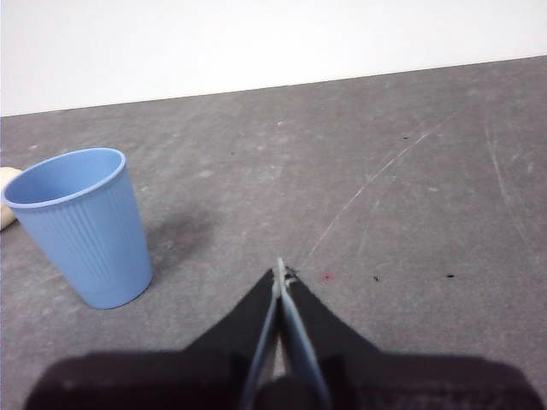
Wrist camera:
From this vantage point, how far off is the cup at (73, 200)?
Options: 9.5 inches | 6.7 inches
9.5 inches
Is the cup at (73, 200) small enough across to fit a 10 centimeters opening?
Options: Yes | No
Yes
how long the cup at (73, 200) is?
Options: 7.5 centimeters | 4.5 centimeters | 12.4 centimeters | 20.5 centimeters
12.4 centimeters
